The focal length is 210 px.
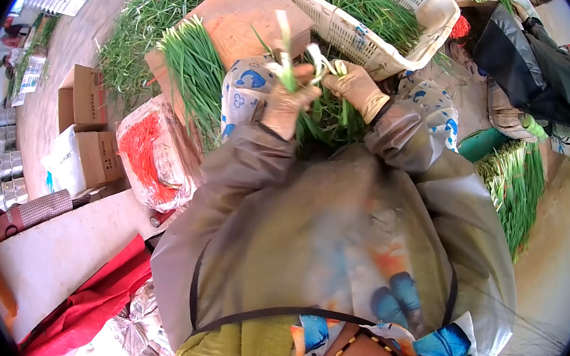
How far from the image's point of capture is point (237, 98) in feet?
1.283

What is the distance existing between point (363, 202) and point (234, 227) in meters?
0.168

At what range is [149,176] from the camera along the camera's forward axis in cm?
76.0

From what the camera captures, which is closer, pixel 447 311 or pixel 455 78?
pixel 447 311

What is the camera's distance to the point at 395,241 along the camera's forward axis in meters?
0.208

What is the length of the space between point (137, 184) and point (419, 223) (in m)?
1.049

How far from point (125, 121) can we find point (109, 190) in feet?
1.804

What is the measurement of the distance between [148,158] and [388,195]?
88.2 centimetres

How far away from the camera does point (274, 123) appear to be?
329mm

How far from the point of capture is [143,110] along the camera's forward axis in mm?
767

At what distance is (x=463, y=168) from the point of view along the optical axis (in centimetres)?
26.4

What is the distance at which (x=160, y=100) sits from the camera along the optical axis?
739 millimetres

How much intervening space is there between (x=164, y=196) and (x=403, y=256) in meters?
0.887

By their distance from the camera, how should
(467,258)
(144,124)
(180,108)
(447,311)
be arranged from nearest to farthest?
(447,311) → (467,258) → (180,108) → (144,124)

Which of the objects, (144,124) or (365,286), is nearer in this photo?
(365,286)

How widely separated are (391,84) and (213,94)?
27.02 inches

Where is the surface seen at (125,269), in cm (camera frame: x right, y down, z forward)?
(-64.3, 36.8, 60.5)

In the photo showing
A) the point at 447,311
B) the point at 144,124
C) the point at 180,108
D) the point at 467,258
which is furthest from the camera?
the point at 144,124

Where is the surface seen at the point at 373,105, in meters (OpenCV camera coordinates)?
(0.133, -0.109, 0.284)

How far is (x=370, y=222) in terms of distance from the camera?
0.786 ft

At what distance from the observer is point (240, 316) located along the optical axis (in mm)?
151

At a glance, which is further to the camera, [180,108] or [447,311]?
[180,108]

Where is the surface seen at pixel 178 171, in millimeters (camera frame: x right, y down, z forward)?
(-430, -23, 772)
